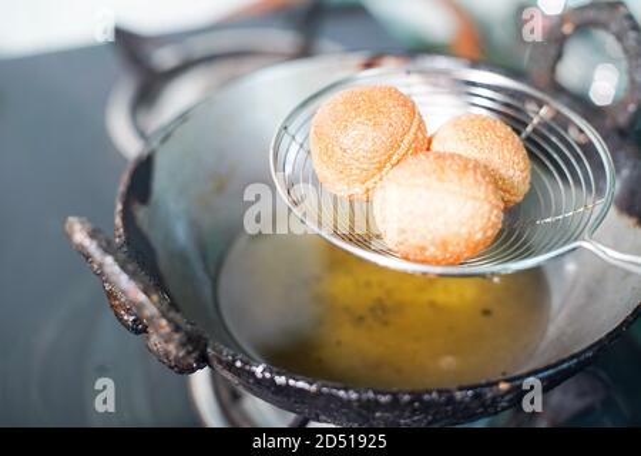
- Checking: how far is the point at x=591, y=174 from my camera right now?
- 42 centimeters.
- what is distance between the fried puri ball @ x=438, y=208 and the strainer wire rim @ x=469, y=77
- 11 centimeters.
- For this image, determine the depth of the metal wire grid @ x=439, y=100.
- 46 centimeters.
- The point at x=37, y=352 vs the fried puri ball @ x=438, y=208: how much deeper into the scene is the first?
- 10 centimeters.
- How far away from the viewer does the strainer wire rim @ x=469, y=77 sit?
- 45 centimeters.
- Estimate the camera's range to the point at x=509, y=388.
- 34 centimeters.
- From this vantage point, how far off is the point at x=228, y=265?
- 45 centimeters.
